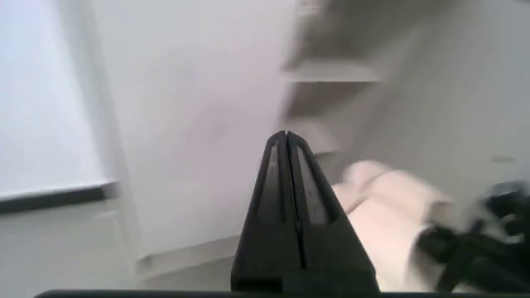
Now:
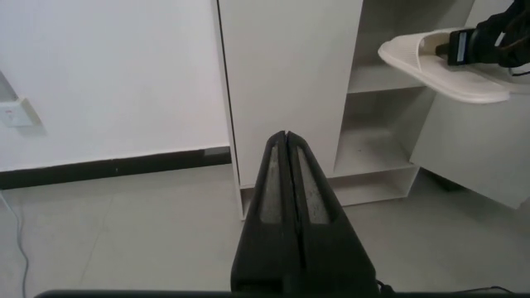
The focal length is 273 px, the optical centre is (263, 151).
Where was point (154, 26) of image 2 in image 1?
out of view
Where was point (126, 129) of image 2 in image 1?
out of view
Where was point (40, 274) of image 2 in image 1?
out of view
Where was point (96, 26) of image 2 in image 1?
out of view
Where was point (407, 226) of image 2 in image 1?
out of view
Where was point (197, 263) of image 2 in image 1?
out of view
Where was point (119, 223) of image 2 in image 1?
out of view
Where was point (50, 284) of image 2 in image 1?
out of view
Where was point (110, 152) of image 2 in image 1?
out of view
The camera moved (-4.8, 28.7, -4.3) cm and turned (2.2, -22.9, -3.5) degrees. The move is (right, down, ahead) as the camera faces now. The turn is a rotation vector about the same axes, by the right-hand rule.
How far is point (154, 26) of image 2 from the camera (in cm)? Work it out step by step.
In image 1: out of view, so can't triangulate
Depth ≈ 60.4 cm
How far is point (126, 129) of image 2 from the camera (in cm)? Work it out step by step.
In image 1: out of view, so can't triangulate
Depth ≈ 73.2 cm
